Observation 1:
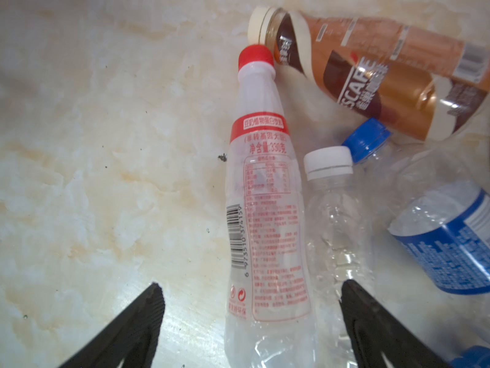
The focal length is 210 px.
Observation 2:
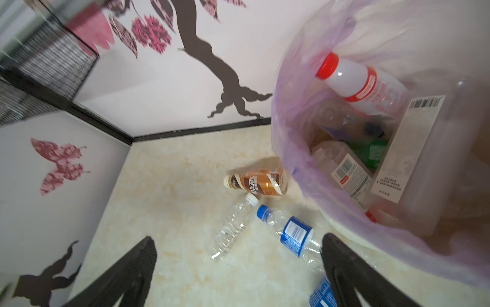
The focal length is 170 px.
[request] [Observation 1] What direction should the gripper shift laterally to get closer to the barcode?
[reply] right
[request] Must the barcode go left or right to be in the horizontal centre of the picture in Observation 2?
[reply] left
